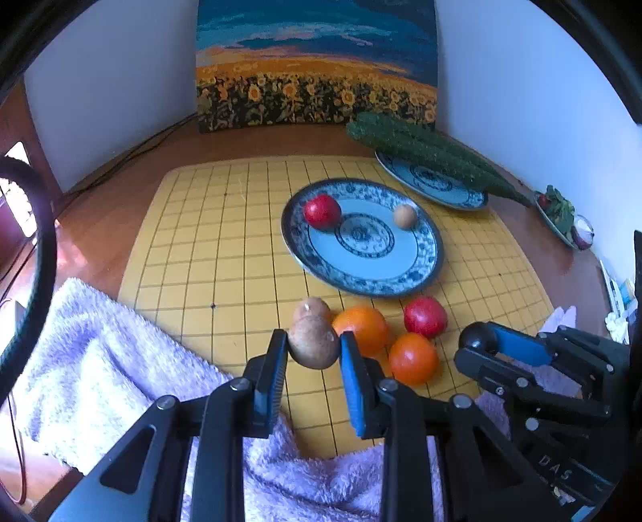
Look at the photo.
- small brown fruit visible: True.
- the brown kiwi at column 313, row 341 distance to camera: 107 mm.
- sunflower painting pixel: column 317, row 80
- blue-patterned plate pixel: column 361, row 273
